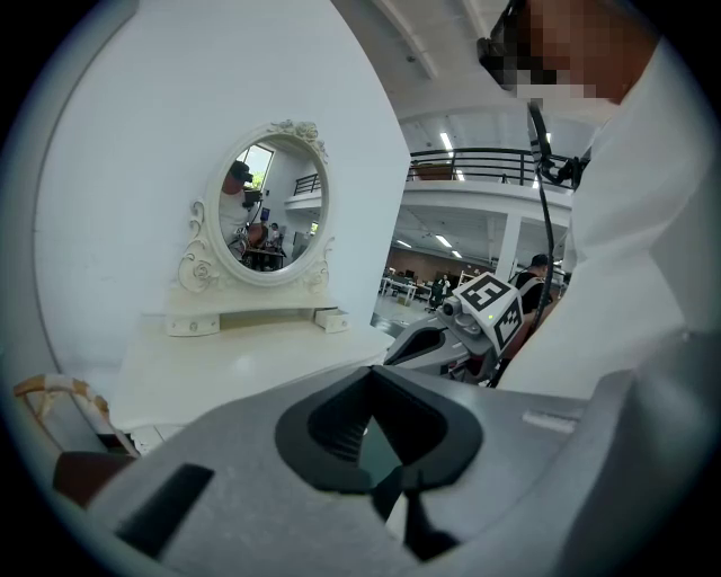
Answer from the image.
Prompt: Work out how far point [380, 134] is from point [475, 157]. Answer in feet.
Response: It comes to 12.2 feet.

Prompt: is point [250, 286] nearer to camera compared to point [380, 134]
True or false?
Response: true

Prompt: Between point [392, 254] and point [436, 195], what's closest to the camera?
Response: The closer one is point [436, 195].

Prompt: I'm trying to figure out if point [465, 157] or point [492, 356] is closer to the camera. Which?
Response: Point [492, 356] is closest.

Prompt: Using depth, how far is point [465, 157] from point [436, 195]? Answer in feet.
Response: Around 4.2 feet, point to point.

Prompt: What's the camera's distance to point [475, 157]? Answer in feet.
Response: It's roughly 9.6 feet from the lens.

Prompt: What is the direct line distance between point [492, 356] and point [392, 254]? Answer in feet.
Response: Around 20.1 feet.

